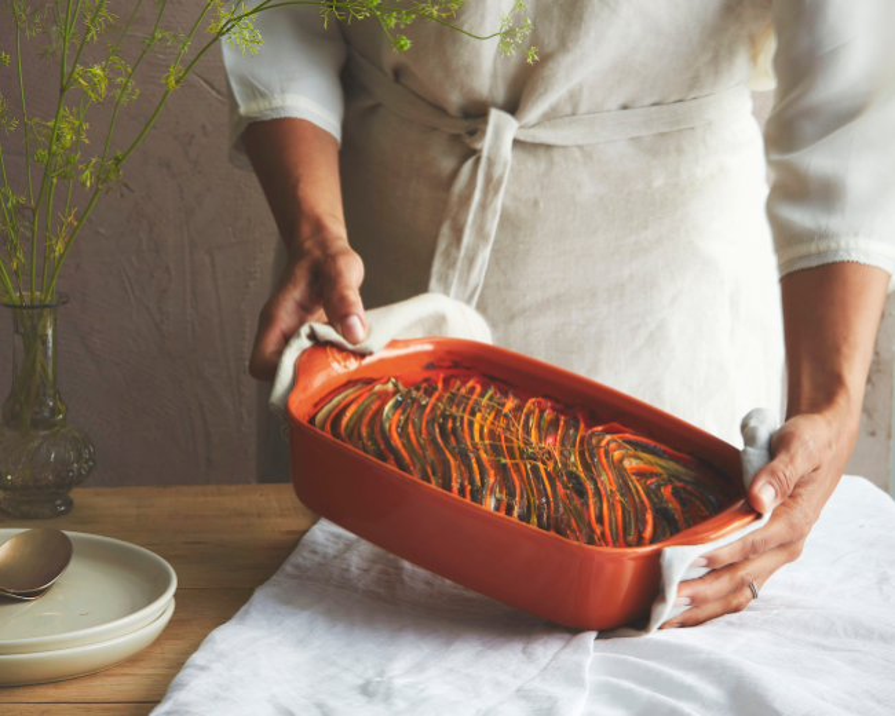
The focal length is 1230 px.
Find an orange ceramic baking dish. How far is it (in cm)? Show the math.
Pixel: (474, 525)
Opposite edges: (292, 422), (751, 521)
Span in pixels = sqrt((751 - 292)**2 + (521 - 422)**2) = 470 px
Actual span ~ 29.5 cm
Distance from the camera = focal length * actual span / span in pixels = 1230 * 29.5 / 470 = 77.2 cm
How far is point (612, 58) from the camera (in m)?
1.101
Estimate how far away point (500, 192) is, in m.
1.119
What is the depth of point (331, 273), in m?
0.987
